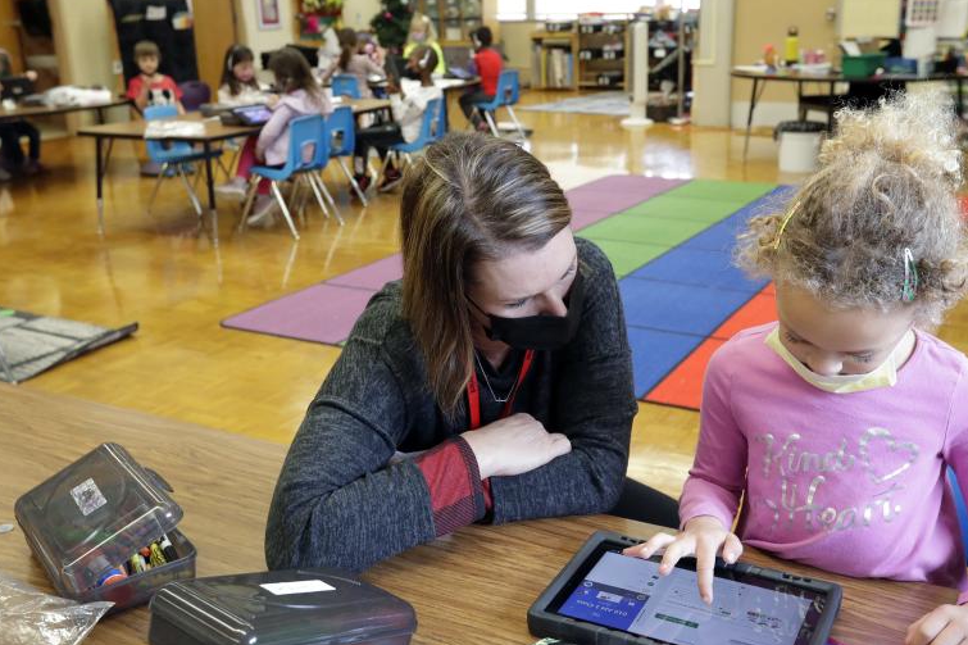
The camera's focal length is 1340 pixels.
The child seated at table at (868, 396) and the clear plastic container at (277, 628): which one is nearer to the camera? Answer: the clear plastic container
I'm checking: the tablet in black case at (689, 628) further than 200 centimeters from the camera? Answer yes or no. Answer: no
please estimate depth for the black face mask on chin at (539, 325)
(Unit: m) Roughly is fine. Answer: 1.35 meters
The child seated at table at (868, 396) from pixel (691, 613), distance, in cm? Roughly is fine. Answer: 30 centimeters
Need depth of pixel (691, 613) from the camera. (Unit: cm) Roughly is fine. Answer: 113 centimeters
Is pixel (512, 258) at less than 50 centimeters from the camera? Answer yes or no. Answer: no
